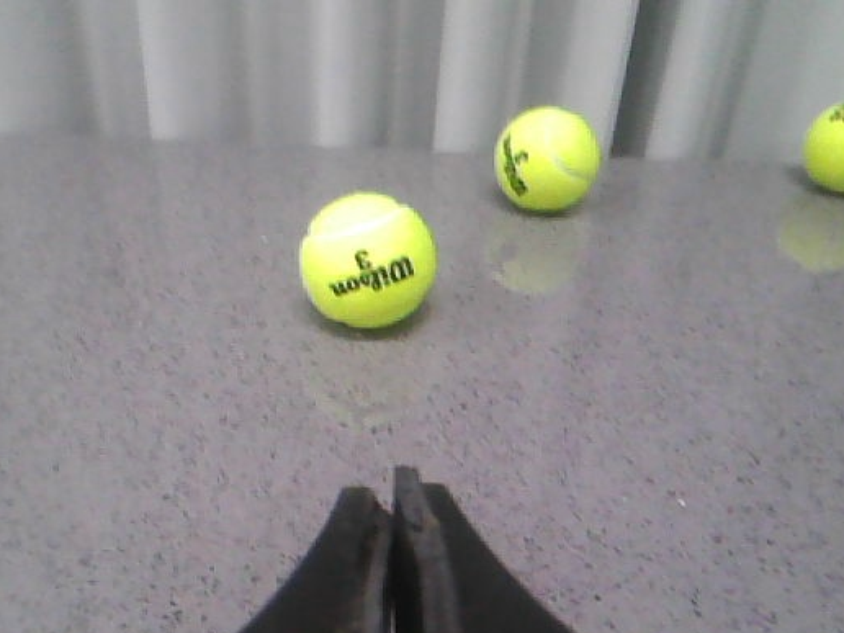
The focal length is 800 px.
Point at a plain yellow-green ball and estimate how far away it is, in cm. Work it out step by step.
Location: (367, 246)
Endpoints: (300, 260), (435, 260)
Size in pixels = 435 − 300 = 135 px
Real size ≈ 6.6 cm
Depth = focal length × real size ÷ size in pixels = 800 × 6.6 ÷ 135 = 39.1 cm
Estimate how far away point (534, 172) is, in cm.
50.8
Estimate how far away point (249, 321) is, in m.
0.412
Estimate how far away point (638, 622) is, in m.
0.263
